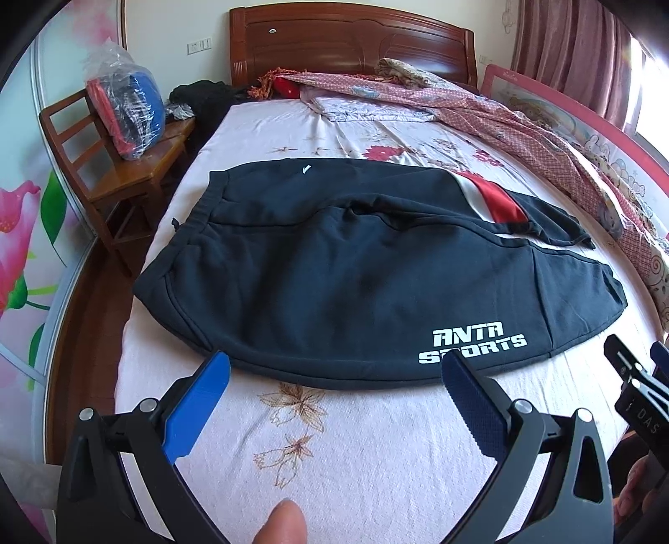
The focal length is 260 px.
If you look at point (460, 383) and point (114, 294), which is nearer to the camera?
point (460, 383)

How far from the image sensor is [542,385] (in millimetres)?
193

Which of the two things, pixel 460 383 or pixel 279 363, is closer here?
pixel 460 383

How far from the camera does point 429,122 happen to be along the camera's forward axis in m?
0.735

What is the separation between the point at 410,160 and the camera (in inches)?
19.20

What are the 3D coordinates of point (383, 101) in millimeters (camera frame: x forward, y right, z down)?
(835, 195, -722)

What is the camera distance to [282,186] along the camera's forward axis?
0.369 metres

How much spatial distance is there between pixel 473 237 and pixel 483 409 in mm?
286

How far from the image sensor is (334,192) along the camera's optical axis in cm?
35.7

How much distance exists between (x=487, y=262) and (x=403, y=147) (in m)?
0.392

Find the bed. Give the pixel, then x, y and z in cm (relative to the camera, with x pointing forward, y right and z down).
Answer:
[376, 440], at (17.4, 3.3, 12.6)

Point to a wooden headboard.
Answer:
(356, 46)

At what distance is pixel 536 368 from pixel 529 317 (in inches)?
2.47

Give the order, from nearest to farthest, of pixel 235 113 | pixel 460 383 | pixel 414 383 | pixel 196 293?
pixel 460 383 < pixel 414 383 < pixel 196 293 < pixel 235 113

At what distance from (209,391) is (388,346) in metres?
0.166

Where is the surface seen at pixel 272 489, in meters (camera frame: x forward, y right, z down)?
(0.144, -0.048, 0.159)

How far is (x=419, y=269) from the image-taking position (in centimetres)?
27.5

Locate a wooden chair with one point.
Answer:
(126, 168)

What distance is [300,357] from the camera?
200mm

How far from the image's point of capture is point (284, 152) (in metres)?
0.499
